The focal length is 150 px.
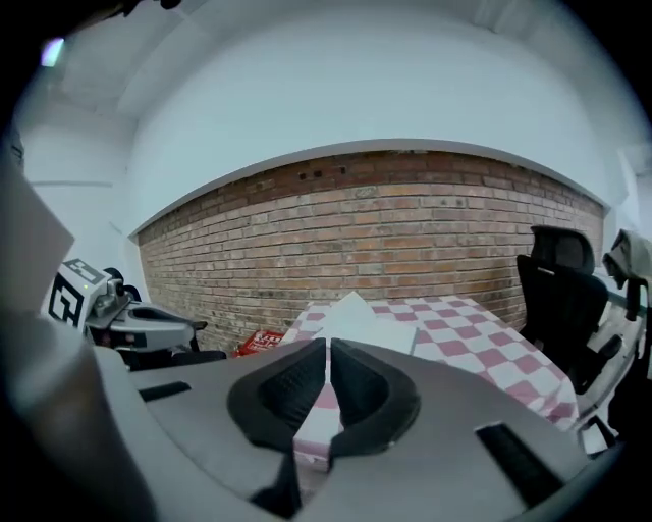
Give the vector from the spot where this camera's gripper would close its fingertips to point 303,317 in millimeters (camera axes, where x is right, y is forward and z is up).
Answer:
(-97, 510, -183)

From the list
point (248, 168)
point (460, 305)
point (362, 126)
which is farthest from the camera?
point (248, 168)

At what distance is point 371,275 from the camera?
2.279 feet

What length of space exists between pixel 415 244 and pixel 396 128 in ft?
1.567

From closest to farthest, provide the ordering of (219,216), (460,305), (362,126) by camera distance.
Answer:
(362,126) → (460,305) → (219,216)

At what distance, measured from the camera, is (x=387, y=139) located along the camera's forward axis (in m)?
0.464

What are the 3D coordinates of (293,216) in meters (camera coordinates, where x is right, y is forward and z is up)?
(-0.165, 0.719, 0.215)

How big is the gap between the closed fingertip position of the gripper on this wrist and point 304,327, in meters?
0.481

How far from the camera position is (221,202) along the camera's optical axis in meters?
0.793

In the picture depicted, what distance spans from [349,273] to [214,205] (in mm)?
916

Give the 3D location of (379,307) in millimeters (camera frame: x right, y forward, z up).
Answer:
(224, 639, -202)

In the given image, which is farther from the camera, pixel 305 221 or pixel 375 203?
pixel 305 221

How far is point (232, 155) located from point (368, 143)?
61.8cm

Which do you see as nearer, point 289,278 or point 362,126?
point 362,126

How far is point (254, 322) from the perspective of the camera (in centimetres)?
88.5

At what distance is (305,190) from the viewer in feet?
2.255

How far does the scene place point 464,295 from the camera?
0.610 metres

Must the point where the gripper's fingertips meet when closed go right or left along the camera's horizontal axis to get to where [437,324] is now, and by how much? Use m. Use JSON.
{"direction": "right", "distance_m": 0.389}

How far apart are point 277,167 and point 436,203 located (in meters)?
0.778

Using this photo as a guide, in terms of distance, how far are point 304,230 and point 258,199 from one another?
31.3cm

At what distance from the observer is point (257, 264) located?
2.640ft

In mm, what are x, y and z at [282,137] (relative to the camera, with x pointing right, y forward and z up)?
(-189, 528, 518)

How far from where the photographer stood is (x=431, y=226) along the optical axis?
0.603 metres

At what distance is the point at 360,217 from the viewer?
0.661 metres

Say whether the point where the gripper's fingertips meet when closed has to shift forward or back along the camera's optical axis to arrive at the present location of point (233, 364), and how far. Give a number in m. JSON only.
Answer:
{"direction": "back", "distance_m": 0.048}

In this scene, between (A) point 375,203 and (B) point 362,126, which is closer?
(B) point 362,126

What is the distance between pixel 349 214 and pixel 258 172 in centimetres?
54.1
